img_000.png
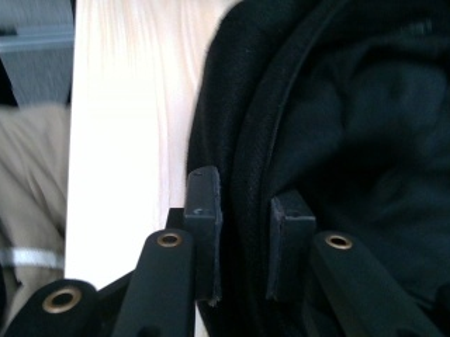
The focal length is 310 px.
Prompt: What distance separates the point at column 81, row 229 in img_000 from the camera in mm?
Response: ~159 millimeters.

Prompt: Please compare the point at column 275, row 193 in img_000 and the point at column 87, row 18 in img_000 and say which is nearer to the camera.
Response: The point at column 275, row 193 in img_000.

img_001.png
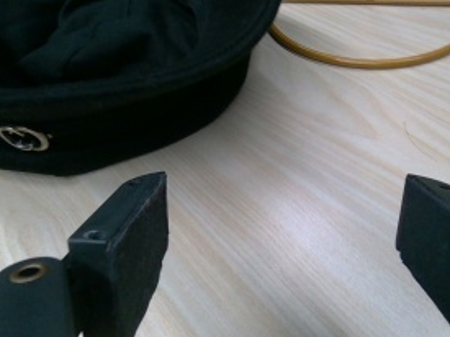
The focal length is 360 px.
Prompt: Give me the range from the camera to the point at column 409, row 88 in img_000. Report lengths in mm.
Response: ~162 millimeters.

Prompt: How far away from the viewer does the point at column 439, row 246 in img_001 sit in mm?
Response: ~78 millimeters.

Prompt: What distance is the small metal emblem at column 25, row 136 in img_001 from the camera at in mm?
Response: ~189 millimeters.

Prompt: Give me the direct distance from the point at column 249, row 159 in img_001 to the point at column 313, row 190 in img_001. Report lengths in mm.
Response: ~39 millimeters.

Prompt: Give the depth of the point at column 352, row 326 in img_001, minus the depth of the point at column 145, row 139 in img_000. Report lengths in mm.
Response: -54 millimeters.

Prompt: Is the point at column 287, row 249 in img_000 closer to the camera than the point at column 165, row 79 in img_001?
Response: Yes.

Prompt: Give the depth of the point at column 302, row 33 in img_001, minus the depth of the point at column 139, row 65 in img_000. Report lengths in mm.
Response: 40 millimeters.

